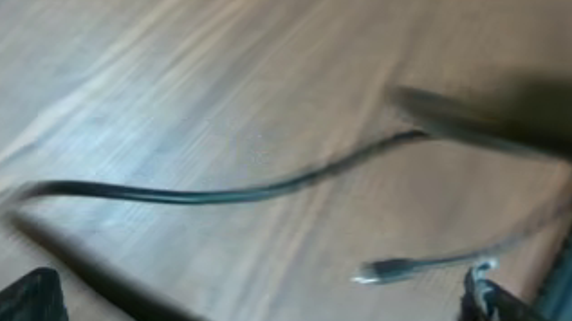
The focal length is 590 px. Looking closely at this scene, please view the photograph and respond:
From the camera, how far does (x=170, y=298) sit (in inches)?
15.65

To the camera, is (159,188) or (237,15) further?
(237,15)

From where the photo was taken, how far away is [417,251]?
457mm

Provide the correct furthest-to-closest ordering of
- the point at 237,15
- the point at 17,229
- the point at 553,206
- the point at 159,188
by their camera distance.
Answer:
the point at 553,206
the point at 237,15
the point at 159,188
the point at 17,229

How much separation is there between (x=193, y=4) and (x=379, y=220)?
0.217 m

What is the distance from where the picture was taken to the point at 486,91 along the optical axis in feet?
1.653

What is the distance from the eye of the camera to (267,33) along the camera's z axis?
453 millimetres

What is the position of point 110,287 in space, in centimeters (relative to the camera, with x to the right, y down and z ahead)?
(-11.4, 8.2, 38.8)

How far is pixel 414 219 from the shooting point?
46.1cm

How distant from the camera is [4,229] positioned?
14.74 inches

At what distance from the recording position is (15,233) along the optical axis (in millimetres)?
376

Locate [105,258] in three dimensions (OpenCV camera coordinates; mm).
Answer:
(-118, 64, 390)

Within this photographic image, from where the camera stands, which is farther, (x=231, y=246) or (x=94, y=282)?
(x=231, y=246)

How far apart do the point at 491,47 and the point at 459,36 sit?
0.107ft

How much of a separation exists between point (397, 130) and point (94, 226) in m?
0.240

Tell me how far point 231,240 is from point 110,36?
0.558 ft

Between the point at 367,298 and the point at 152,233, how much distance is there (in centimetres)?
16.1

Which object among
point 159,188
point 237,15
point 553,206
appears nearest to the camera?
point 159,188

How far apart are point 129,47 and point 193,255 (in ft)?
0.509

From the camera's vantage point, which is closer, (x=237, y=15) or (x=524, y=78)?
(x=237, y=15)

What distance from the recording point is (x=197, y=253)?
0.408m

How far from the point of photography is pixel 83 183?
393mm

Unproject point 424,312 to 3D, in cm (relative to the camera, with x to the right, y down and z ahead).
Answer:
(10.2, 11.1, 45.0)
